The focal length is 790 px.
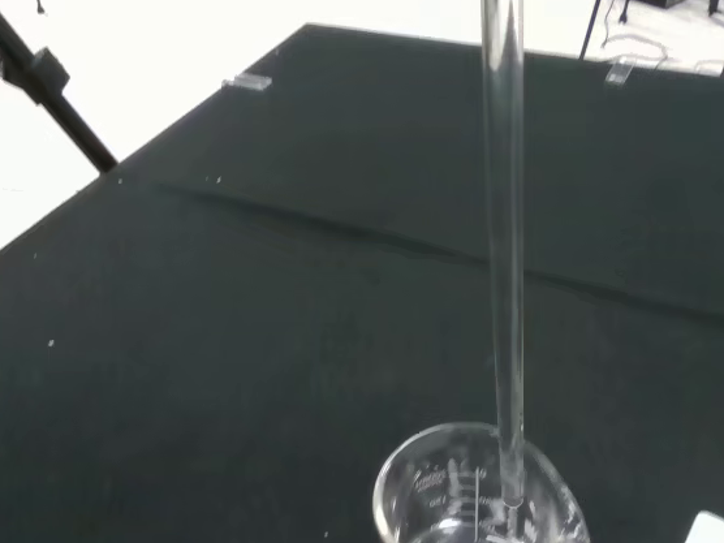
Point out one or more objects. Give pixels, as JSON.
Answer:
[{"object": "glass rod", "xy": [504, 235]}]

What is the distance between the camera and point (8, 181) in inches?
78.95

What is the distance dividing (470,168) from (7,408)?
0.372 m

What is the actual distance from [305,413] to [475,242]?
188 millimetres

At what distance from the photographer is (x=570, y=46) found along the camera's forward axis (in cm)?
246.1

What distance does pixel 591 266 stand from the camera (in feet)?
1.733

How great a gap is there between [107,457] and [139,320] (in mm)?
109

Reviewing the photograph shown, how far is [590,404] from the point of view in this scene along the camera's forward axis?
436 mm

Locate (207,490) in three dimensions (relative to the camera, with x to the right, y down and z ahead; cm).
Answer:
(-7.9, 11.2, 40.8)

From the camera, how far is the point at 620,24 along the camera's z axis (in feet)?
8.554

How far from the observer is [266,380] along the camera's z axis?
0.465m

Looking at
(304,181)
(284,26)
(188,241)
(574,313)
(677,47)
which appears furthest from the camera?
(284,26)

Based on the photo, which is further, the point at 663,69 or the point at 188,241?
the point at 663,69

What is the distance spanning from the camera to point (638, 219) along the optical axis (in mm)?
565

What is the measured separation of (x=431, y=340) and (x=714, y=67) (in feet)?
7.193

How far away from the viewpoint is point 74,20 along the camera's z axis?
2810mm

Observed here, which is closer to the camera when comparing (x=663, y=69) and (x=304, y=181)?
(x=304, y=181)

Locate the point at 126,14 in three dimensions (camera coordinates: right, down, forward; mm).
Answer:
(-814, -891, 2826)
